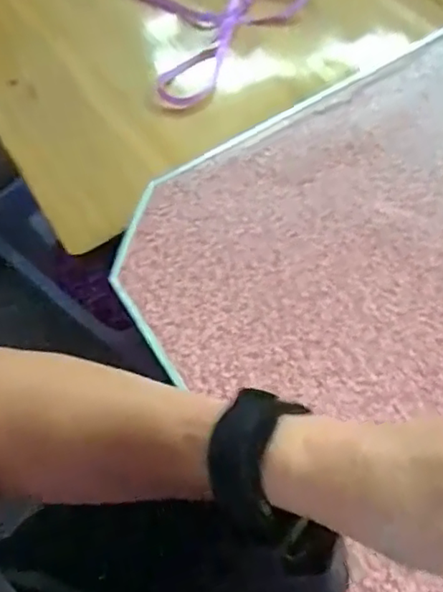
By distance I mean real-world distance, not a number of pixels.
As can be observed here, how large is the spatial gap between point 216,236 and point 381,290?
0.136 metres

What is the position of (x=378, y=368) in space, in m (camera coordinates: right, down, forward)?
(0.106, 0.048, 0.372)

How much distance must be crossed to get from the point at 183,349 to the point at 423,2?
2.049 ft

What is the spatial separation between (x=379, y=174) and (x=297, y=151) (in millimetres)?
73

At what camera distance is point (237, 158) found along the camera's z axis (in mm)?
491

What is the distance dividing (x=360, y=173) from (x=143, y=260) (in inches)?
7.38

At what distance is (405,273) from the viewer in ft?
1.321

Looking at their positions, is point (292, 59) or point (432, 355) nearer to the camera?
point (432, 355)

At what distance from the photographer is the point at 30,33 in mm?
793

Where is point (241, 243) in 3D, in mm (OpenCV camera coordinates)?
(18, -40, 448)

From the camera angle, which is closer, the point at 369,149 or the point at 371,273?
the point at 371,273

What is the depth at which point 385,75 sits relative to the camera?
19.89 inches

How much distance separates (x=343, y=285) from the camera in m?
0.408

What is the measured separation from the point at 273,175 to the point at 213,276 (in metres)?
0.105

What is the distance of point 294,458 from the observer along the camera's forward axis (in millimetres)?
234

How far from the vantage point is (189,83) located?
67.8 centimetres

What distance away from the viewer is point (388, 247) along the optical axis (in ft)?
1.371

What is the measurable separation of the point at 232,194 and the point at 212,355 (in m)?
0.145

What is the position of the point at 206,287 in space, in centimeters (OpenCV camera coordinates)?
(-0.9, -0.6, 43.0)

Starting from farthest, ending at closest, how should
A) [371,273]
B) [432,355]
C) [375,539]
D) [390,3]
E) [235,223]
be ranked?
[390,3] > [235,223] > [371,273] > [432,355] > [375,539]

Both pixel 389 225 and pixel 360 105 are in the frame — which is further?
pixel 360 105

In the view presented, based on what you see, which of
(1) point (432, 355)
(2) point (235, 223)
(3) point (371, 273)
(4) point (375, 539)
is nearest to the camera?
(4) point (375, 539)

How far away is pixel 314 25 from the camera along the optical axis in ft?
2.481
